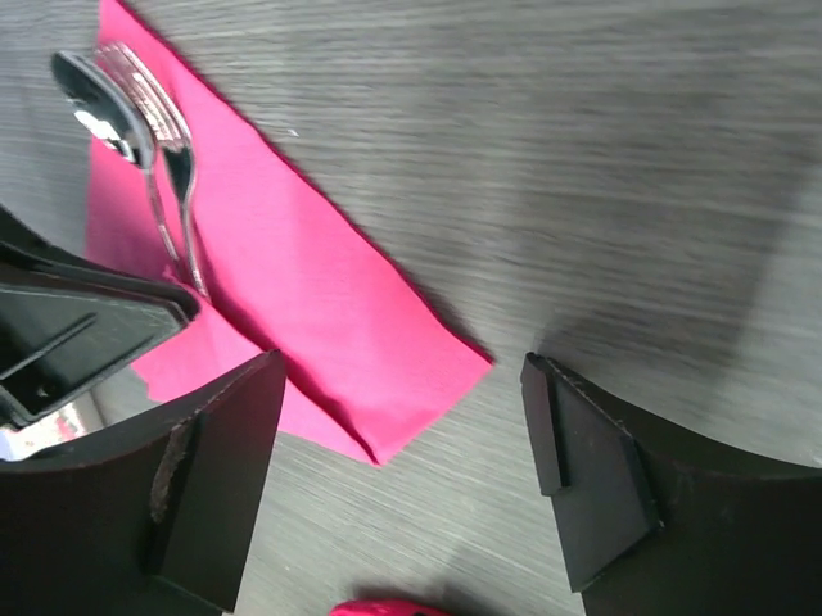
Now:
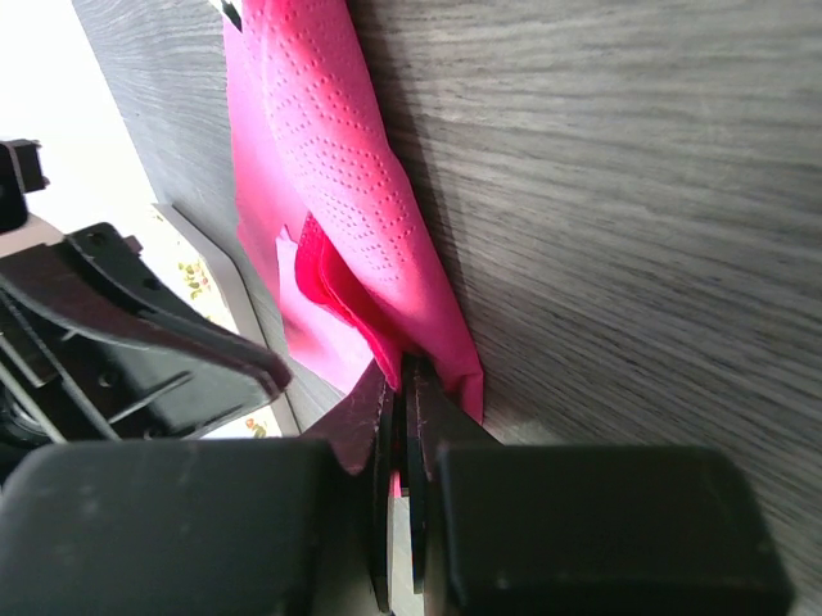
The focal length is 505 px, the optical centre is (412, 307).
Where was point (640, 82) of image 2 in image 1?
[367, 203]
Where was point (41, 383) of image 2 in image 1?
out of view
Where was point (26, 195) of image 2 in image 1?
out of view
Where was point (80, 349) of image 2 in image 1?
out of view
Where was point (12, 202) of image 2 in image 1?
out of view
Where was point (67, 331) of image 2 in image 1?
out of view
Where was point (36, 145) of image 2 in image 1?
out of view
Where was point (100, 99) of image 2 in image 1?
out of view
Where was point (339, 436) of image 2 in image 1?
on the gripper
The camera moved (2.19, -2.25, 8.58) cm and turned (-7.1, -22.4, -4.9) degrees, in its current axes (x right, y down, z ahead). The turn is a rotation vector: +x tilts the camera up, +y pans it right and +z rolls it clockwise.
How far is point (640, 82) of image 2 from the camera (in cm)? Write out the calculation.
Match in image 1: (367, 203)
Lens distortion: small
With the camera's turn undone = (367, 203) rotated by (7.1, 22.4, 4.9) degrees = (584, 133)
Disparity in x = 584 - 640 = -56 px
Pixels from centre = 584 - 412 = 172 px
Depth = (focal length · move right - pixels from centre · move ahead) / disparity = (505 · 2.19 - 172 · 8.58) / (-56) = (1105.95 - 1475.76) / (-56) = -369.81 / (-56) = 6.6 cm
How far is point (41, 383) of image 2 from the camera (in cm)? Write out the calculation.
Match in image 1: out of view, so can't triangulate
Depth by eye ≈ 20.0 cm
